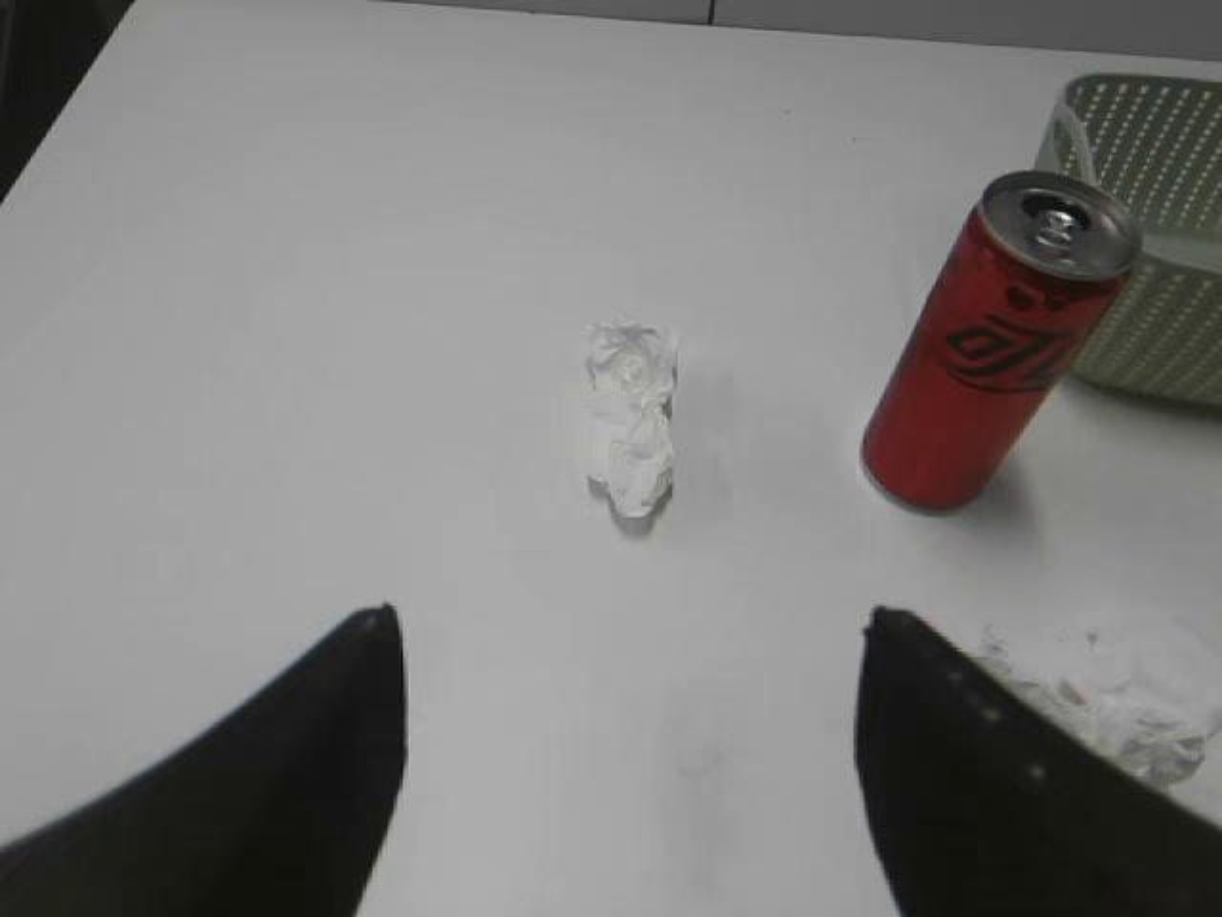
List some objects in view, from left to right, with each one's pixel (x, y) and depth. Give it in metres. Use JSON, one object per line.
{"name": "crumpled white tissue", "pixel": [631, 367], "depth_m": 0.426}
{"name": "red soda can", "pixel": [1028, 276], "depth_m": 0.302}
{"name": "crumpled white tissue", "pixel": [1146, 700], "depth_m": 0.355}
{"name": "green plastic basket", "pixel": [1154, 144], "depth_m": 0.497}

